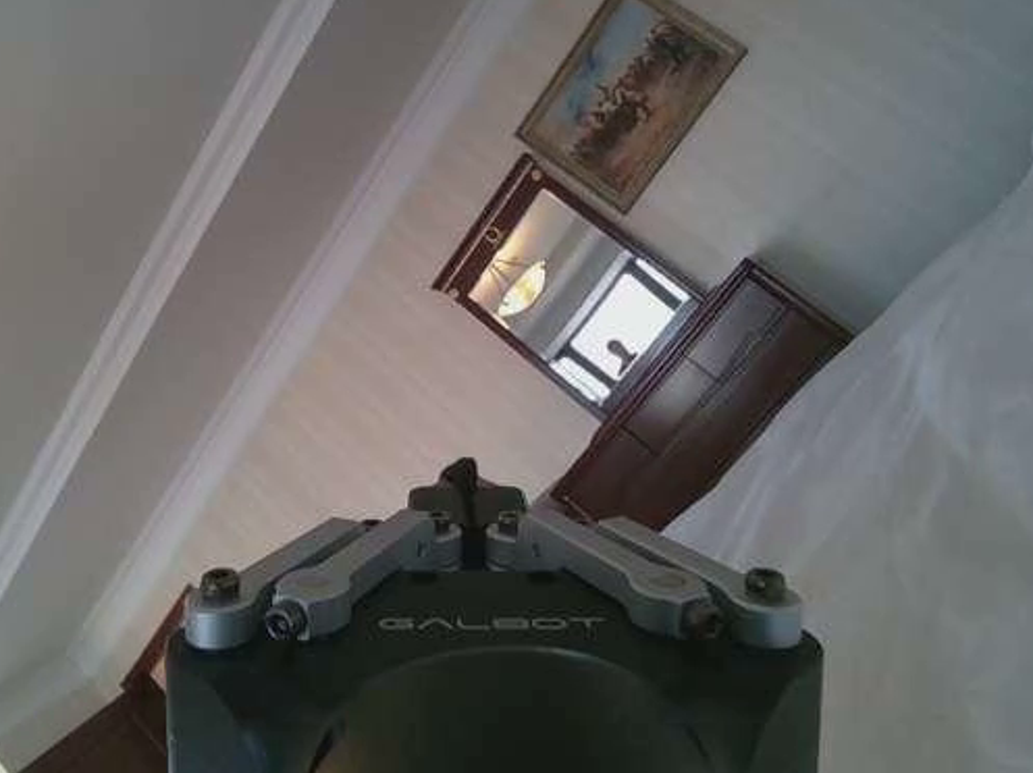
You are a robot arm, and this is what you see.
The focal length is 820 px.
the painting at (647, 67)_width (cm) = 79
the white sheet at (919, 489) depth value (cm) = 56
